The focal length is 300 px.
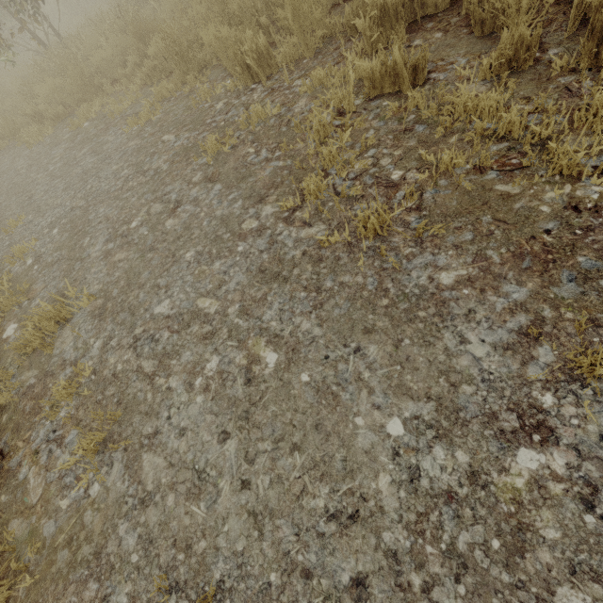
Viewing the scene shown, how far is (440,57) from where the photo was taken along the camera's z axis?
108 inches

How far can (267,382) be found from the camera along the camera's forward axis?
1.64 m

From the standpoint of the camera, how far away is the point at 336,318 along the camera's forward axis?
170cm

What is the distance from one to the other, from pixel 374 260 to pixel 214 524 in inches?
61.9

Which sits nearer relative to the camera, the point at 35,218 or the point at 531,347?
the point at 531,347

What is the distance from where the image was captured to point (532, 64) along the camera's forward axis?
88.7 inches

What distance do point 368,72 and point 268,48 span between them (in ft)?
6.08

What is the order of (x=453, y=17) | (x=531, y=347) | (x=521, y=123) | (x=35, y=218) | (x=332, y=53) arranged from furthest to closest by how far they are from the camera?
1. (x=35, y=218)
2. (x=332, y=53)
3. (x=453, y=17)
4. (x=521, y=123)
5. (x=531, y=347)

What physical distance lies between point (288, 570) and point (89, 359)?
195 centimetres

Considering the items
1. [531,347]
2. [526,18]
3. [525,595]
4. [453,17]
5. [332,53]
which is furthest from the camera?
[332,53]

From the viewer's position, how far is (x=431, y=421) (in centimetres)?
128

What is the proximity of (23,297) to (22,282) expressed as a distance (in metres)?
0.40

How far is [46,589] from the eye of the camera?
57.8 inches

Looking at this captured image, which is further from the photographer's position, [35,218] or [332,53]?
[35,218]

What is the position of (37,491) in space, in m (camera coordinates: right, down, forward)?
(-1.56, 1.12, 1.78)

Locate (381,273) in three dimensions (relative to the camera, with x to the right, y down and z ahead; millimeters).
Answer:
(462, -161, 1751)

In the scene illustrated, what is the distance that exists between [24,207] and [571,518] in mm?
6536

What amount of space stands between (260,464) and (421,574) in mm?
740

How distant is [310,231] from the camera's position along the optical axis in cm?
214

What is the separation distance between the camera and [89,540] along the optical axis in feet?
4.99

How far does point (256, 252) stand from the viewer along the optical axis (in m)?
2.22

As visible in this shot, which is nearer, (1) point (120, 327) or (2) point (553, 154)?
(2) point (553, 154)

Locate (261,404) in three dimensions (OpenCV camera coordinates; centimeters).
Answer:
(-21, 54, 158)
